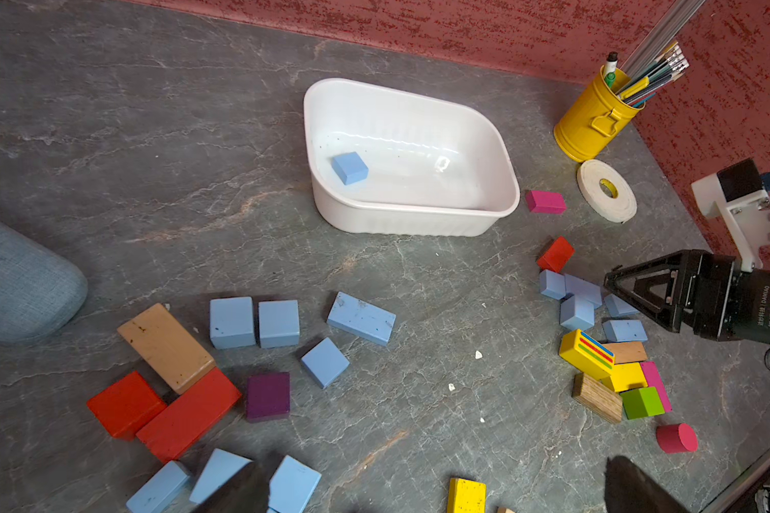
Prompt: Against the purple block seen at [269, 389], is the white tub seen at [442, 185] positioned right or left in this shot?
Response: right

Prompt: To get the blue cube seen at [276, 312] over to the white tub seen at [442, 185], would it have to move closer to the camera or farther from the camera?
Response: farther

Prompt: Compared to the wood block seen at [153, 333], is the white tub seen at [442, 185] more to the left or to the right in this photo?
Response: right

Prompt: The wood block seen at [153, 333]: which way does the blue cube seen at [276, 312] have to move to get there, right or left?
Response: left

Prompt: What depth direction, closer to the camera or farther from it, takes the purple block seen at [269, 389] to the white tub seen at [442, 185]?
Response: farther

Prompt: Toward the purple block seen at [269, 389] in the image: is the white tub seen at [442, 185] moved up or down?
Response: down

